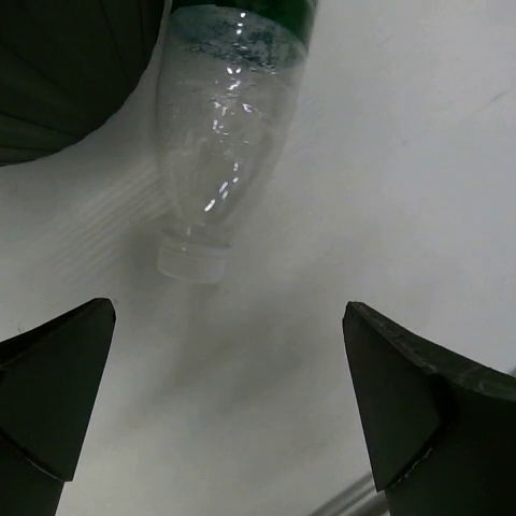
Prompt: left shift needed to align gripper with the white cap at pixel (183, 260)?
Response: Yes.

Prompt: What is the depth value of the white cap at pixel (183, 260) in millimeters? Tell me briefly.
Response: Close to 188 mm.

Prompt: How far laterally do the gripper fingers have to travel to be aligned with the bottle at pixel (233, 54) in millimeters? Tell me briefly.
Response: Probably 2 mm to the right.

